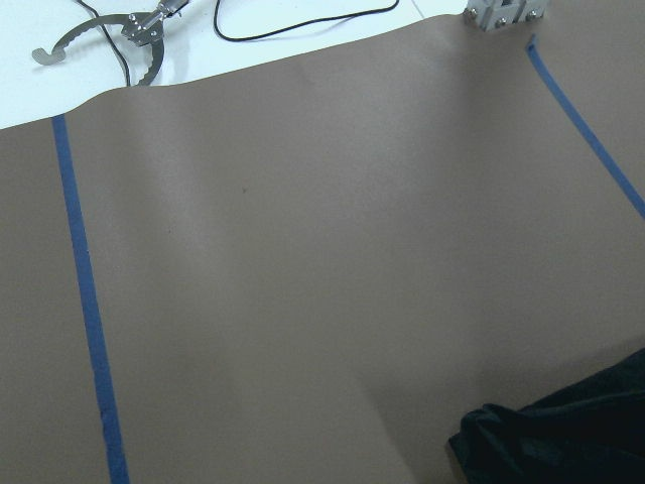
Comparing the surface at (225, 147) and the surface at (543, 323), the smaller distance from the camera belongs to the surface at (543, 323).
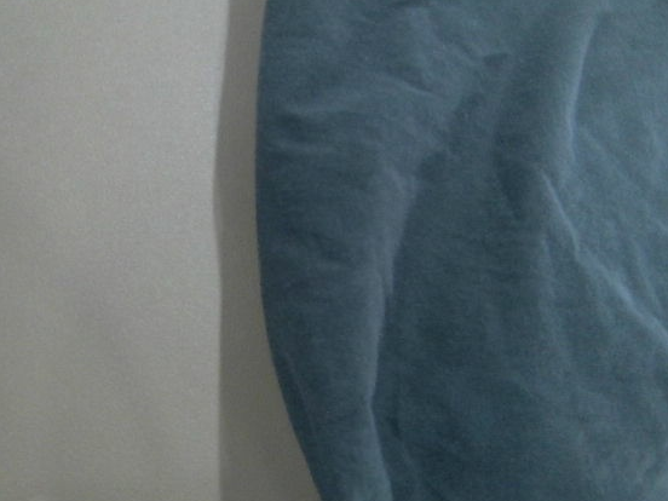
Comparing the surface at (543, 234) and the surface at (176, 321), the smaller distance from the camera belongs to the surface at (176, 321).
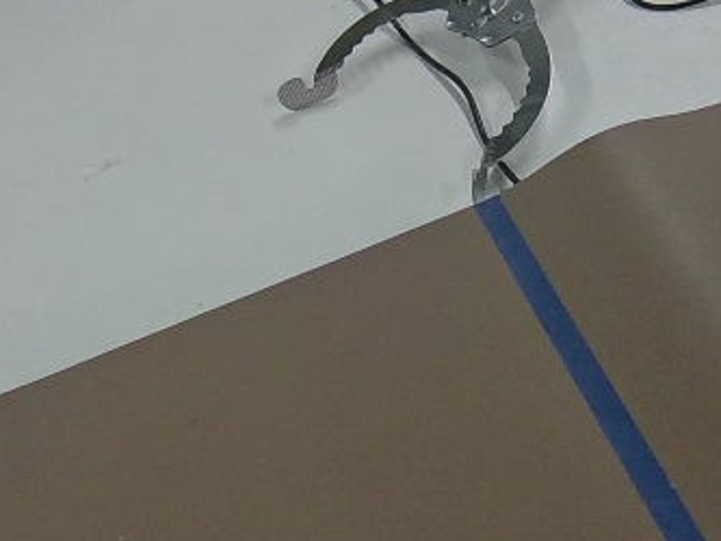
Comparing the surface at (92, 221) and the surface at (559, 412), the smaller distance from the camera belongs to the surface at (559, 412).
